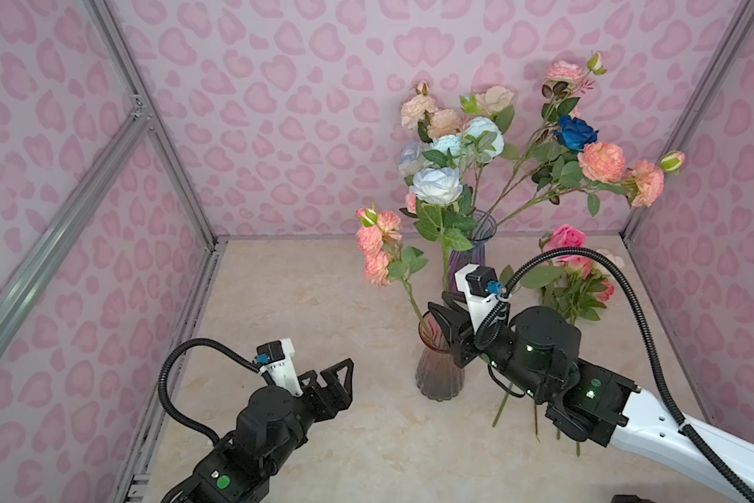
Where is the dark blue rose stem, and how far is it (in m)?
(577, 135), 0.748 m
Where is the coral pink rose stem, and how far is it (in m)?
(604, 172), 0.692 m
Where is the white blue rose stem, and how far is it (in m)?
(411, 160), 0.825 m
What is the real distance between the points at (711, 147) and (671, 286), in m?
0.34
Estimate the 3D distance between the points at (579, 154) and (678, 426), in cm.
43.4
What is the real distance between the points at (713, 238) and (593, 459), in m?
0.55
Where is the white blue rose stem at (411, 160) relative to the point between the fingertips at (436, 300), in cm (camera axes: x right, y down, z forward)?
-3.4, -25.4, 14.7
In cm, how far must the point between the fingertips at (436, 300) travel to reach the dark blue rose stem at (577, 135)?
37.7
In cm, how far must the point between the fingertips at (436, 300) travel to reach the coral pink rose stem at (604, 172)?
33.3
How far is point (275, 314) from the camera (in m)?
1.07
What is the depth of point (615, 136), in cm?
103.6
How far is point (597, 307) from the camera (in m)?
1.06
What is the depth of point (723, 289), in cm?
93.1
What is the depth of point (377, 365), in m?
0.98
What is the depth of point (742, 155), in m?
0.87
